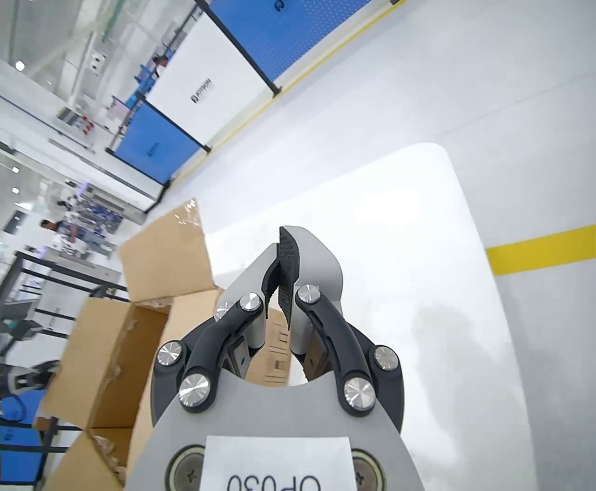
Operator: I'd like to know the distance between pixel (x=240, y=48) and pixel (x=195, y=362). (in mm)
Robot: Around 3040mm, point to point.
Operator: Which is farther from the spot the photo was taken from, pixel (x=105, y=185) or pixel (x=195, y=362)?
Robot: Pixel (x=105, y=185) is deeper.
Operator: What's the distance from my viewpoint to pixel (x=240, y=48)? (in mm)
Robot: Approximately 2237mm.
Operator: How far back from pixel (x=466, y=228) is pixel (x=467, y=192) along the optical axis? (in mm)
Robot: It's 563mm deeper.
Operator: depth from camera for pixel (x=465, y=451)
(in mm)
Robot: That's 179mm.
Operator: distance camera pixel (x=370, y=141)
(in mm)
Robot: It's about 1332mm away.
